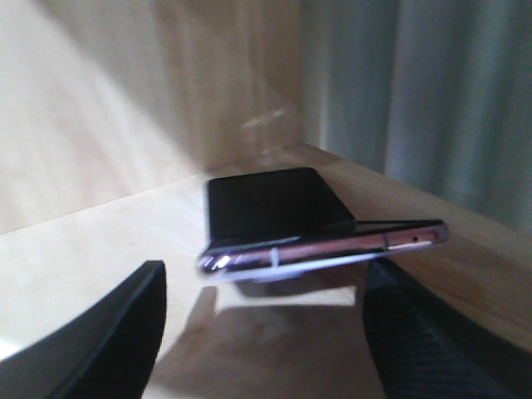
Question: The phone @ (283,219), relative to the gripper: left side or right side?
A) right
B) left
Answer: A

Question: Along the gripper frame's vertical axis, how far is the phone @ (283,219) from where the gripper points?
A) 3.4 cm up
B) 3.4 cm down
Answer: B

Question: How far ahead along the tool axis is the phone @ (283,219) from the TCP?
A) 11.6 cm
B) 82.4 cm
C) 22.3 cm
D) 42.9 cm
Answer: A

